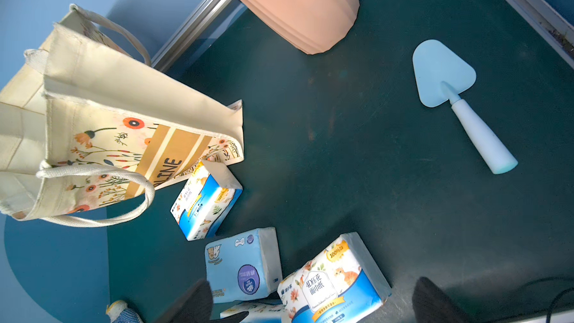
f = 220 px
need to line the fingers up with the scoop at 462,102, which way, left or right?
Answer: Right
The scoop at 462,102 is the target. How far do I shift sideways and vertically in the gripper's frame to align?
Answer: 0.209 meters right, 0.035 meters up
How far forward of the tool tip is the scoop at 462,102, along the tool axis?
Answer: About 0.241 meters
